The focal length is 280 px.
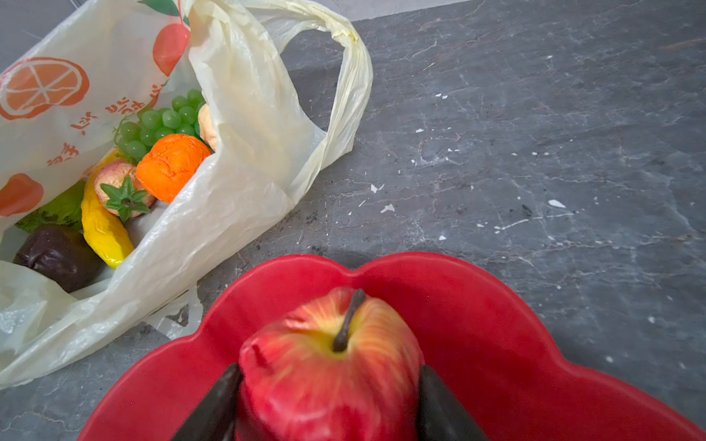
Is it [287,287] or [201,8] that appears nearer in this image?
[287,287]

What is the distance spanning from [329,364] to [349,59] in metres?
0.213

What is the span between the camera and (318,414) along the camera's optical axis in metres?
0.069

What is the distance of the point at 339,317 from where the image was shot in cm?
9.5

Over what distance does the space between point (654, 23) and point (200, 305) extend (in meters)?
0.470

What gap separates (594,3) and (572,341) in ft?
1.201

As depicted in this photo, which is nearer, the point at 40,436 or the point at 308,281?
the point at 308,281

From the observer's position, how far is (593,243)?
18.0 cm

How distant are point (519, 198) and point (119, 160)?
36.8 cm

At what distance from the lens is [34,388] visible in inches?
7.72

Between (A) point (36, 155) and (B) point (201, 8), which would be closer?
(B) point (201, 8)

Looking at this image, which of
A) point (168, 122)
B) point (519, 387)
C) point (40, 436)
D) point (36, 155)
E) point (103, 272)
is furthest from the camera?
point (168, 122)

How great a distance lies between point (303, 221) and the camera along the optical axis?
9.29 inches

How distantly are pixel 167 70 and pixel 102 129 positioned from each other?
8.2 centimetres

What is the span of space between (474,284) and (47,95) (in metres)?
0.309

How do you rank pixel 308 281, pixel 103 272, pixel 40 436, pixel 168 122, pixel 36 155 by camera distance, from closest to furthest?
pixel 308 281
pixel 40 436
pixel 36 155
pixel 103 272
pixel 168 122

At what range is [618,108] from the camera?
0.236 metres

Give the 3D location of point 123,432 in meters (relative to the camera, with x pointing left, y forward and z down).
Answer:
(0.107, 0.124, 0.093)

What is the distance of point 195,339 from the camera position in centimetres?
13.7

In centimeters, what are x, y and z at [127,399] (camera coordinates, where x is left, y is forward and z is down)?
(10.7, 12.6, 8.0)

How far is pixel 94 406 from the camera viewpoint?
0.180m

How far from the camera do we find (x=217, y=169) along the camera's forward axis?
0.146 metres

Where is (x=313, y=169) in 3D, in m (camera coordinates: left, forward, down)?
(0.032, 0.216, -0.037)
